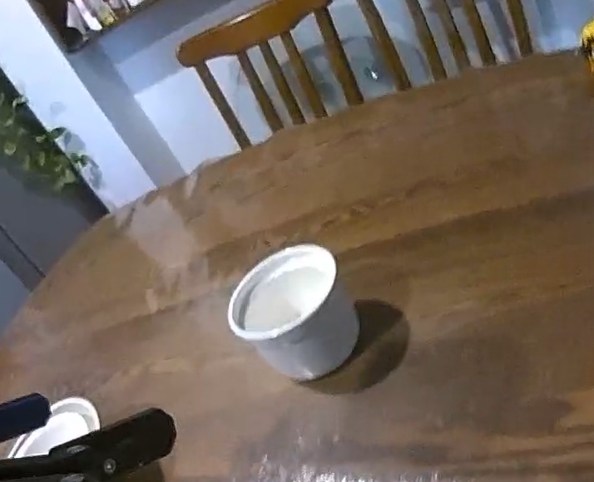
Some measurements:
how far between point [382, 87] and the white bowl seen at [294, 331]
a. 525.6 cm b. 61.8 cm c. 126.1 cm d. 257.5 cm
c
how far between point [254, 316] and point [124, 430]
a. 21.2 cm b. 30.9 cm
a
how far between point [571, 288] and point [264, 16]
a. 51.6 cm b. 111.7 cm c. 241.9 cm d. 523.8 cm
b
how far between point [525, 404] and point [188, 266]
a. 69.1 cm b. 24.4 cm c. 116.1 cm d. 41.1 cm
d
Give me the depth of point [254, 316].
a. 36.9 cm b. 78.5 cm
a
